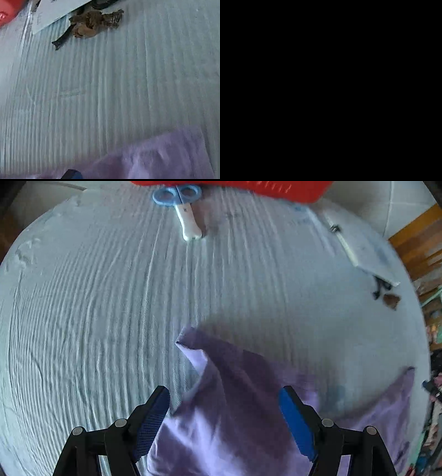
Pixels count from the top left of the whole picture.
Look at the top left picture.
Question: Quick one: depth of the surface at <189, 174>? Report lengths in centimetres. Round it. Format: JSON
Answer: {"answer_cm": 13}

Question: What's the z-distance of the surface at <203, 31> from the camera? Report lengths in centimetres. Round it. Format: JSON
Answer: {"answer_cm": 17}

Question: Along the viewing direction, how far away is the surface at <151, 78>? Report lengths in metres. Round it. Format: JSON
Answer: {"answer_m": 0.18}

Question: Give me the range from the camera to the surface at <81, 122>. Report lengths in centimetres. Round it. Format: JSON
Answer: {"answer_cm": 20}

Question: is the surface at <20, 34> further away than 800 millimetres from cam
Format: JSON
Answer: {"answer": false}

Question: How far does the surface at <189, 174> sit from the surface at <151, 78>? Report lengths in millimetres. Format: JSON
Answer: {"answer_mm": 86}

